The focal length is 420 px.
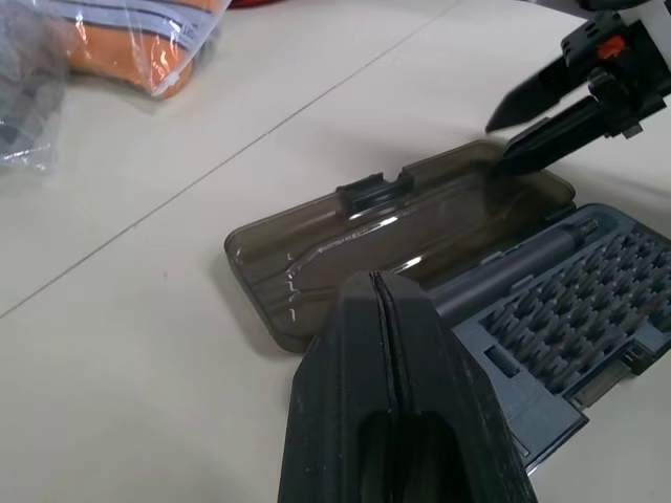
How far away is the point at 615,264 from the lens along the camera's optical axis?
20.0cm

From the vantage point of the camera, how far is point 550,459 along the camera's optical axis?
0.147 m

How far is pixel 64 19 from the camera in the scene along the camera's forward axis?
13.33 inches

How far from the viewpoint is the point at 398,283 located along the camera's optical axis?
8.5 cm

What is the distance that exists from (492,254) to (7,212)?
28.0 centimetres

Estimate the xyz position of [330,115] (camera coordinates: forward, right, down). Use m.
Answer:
(0.333, -0.004, -0.112)

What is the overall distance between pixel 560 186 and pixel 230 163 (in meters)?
0.212

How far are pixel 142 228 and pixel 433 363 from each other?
21.5cm

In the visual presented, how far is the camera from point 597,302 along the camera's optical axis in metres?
0.186

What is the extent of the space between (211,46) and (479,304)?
405mm

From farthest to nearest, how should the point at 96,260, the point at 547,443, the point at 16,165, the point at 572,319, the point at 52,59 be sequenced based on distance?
the point at 52,59
the point at 16,165
the point at 96,260
the point at 572,319
the point at 547,443

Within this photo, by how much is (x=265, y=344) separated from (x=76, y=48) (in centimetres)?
32.5

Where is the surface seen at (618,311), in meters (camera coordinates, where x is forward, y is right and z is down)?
(0.182, 0.126, 0.026)

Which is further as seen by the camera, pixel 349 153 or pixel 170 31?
pixel 170 31

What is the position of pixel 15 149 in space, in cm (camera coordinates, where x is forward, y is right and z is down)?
(27.0, -21.2, -7.0)

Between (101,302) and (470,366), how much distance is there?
7.40 inches

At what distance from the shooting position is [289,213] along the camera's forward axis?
238mm

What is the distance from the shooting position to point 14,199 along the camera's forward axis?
252 mm

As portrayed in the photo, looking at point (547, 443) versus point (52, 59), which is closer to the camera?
point (547, 443)

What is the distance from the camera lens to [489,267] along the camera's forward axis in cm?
19.3

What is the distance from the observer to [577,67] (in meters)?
0.239

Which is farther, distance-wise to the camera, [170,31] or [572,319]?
[170,31]

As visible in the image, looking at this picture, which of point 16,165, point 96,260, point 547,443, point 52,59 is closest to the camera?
point 547,443
